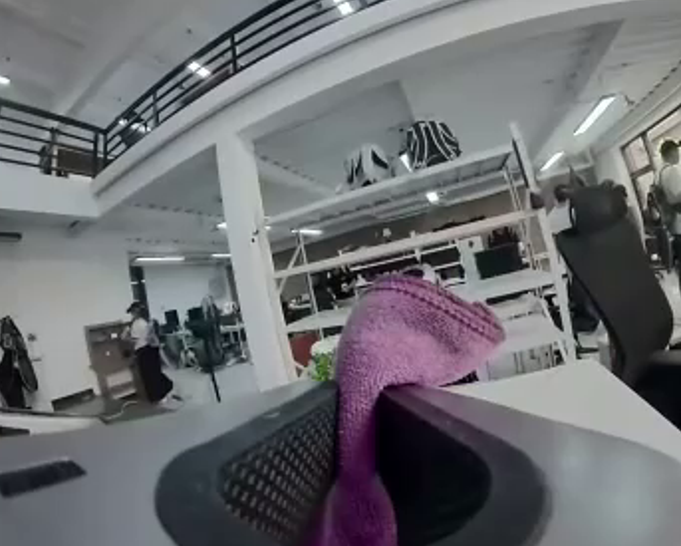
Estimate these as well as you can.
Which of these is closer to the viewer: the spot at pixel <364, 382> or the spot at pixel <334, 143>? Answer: spot at pixel <364, 382>
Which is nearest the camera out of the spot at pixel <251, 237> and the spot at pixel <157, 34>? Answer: spot at pixel <251, 237>
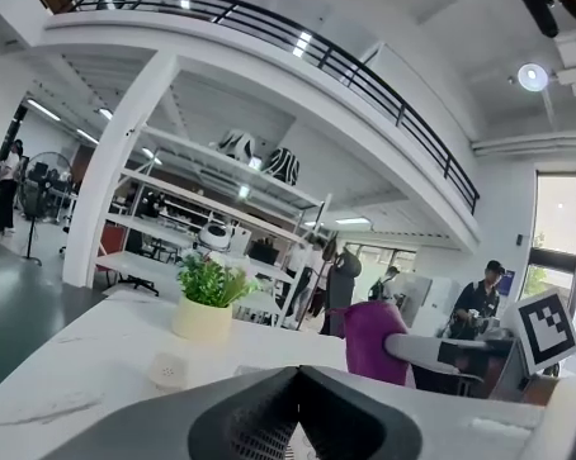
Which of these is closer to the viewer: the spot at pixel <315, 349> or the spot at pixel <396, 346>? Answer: spot at pixel <396, 346>
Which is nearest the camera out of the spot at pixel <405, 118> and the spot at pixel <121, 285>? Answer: spot at pixel <121, 285>
